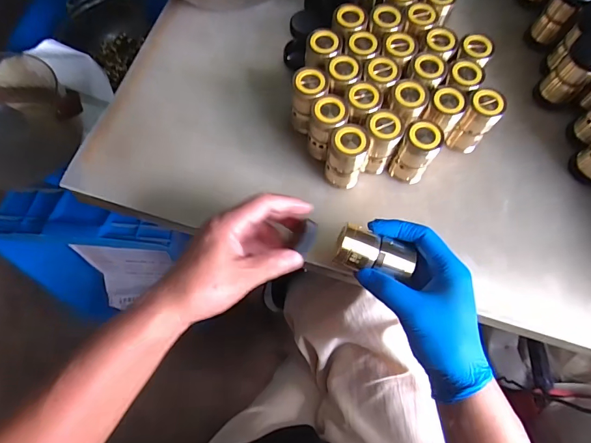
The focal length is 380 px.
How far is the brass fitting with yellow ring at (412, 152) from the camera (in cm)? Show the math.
Edge pixels: (432, 122), (402, 182)
True size ≈ 7.3 cm
Size in pixels = sqrt((432 - 402)^2 + (182 - 122)^2) = 67 px
Distance = focal length * true size / size in pixels = 380 * 7.3 / 67 = 41.4 cm
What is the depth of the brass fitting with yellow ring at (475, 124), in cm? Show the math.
Edge pixels: (495, 89), (460, 152)
True size ≈ 8.1 cm
Size in pixels = sqrt((495 - 460)^2 + (152 - 89)^2) = 72 px
Distance = focal length * true size / size in pixels = 380 * 8.1 / 72 = 42.8 cm
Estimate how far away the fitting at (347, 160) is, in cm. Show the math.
Edge pixels: (355, 124), (339, 188)
True size ≈ 7.1 cm
Size in pixels = sqrt((355 - 339)^2 + (188 - 124)^2) = 66 px
Distance = focal length * true size / size in pixels = 380 * 7.1 / 66 = 40.9 cm
